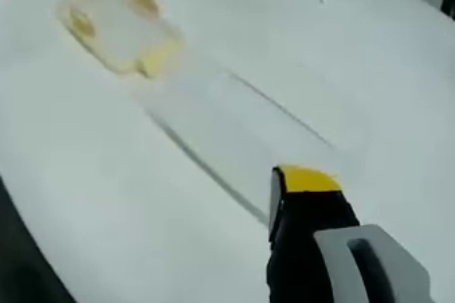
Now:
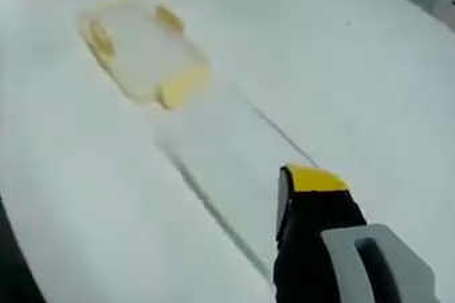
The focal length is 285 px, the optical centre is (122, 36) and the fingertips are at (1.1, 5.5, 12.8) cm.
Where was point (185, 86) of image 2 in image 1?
[164, 58]
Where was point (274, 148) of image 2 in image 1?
[257, 108]
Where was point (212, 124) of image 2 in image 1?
[193, 89]
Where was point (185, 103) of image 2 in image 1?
[165, 72]
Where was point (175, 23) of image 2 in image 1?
[150, 5]
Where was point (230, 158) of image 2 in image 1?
[213, 118]
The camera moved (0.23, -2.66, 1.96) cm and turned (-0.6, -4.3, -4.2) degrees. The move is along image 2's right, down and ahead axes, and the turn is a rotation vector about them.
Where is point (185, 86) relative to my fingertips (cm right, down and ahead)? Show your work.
Match in image 1: (164, 58)
Lens distortion: small
With the camera's turn undone = (164, 58) rotated by (0.6, 4.3, 4.2) degrees = (184, 59)
Shift in y = 59 - 86 = -27 px
Pixels from centre = 59 - 36 = 23 px
Depth = (focal length × move down - pixels from centre × move ahead) / shift = (285 × (-2.66) - 23 × 1.96) / (-27) = (-758.1 - 45.08) / (-27) = -803.18 / (-27) = 29.7 cm
Right of the camera ≈ 6.8 cm
Down from the camera ≈ 5.4 cm
From the fingertips = (right, down, depth) - fingertips = (6.8, 5.4, 29.7) - (1.1, 5.5, 12.8) = (5.7, -0.1, 16.9) cm
Would the fingertips close on that exact spot? no
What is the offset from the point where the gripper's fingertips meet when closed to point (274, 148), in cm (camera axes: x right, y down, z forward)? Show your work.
Match in image 1: (257, 108)
Lens distortion: too large to triangulate
Depth ≈ 22.4 cm
Right of the camera ≈ 14.2 cm
Down from the camera ≈ 10.5 cm
From the fingertips = (right, down, depth) - fingertips = (14.2, 10.5, 22.4) - (1.1, 5.5, 12.8) = (13.1, 5.0, 9.6) cm
Would the fingertips close on that exact spot? no
